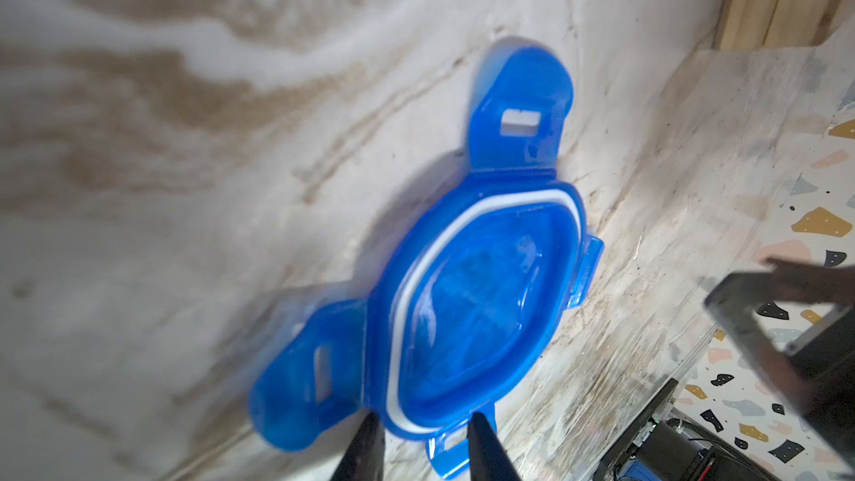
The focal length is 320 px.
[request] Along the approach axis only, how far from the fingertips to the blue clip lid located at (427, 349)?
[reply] 0.6 cm
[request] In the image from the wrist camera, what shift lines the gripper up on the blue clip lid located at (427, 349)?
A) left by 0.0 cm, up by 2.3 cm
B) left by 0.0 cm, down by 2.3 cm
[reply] A
